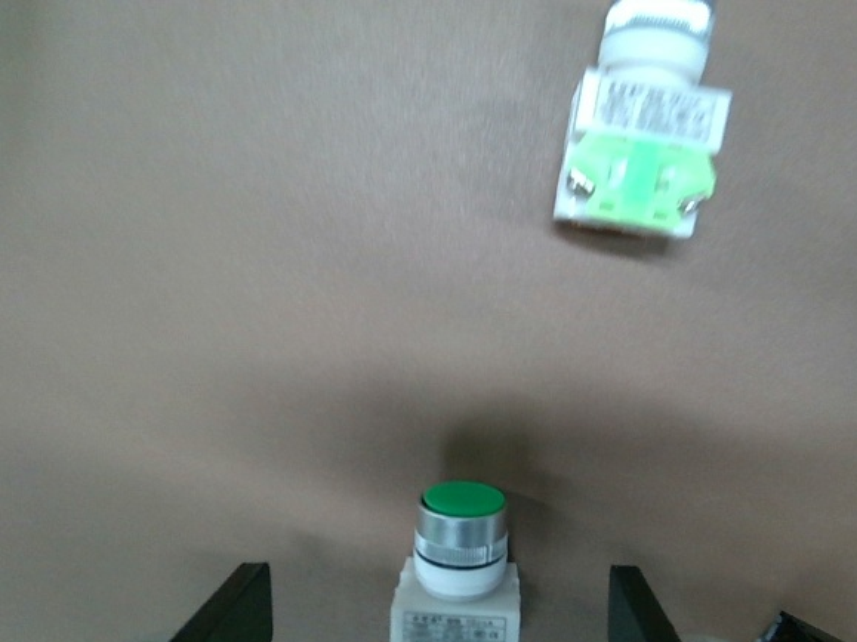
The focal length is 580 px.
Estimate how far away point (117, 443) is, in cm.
18.4
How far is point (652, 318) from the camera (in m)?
0.17
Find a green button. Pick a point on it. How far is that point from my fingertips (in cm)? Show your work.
Where the fingertips would meet: pixel (442, 578), depth ≈ 16.4 cm
Green button: pixel (459, 499), depth ≈ 16.8 cm
Forward = object depth - fingertip depth = 16.8 - 16.4 = 0.4 cm
Right of the fingertips ≈ 0.5 cm
Down from the fingertips ≈ -2.2 cm
Straight-line distance = sqrt(forward^2 + right^2 + down^2) = sqrt(0.4^2 + 0.5^2 + (-2.2)^2) = 2.3 cm
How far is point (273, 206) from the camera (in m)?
0.17
